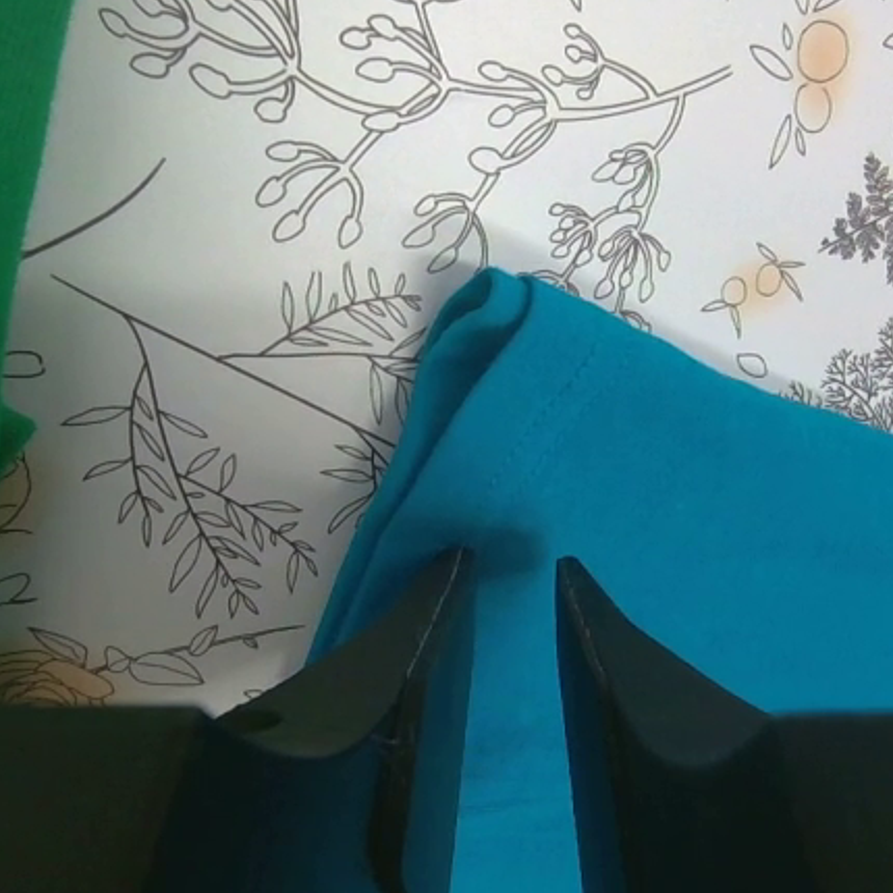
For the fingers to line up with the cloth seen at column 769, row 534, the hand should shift 5.7 centimetres to the right.
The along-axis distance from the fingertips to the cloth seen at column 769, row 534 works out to 2.2 centimetres.
